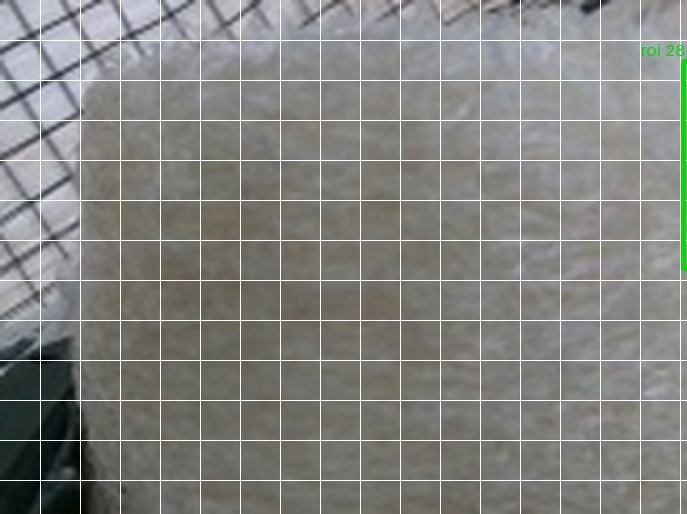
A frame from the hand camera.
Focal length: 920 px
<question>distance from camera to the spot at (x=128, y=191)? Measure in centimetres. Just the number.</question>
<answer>7.0</answer>
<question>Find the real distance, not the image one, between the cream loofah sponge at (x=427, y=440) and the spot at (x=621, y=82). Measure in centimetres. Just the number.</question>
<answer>2.9</answer>
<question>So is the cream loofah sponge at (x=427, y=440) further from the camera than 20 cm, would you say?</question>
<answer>Nope</answer>
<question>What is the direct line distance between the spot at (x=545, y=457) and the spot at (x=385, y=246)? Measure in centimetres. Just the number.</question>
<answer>1.9</answer>
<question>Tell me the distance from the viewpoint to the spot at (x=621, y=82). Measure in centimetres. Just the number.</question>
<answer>6.6</answer>
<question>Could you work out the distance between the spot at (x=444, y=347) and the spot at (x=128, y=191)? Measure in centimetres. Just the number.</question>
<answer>2.7</answer>
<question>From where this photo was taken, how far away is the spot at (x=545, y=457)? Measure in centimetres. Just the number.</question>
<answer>6.5</answer>
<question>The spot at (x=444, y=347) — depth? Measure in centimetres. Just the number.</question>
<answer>6.5</answer>
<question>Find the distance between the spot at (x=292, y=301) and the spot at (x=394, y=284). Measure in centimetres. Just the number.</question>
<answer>0.7</answer>
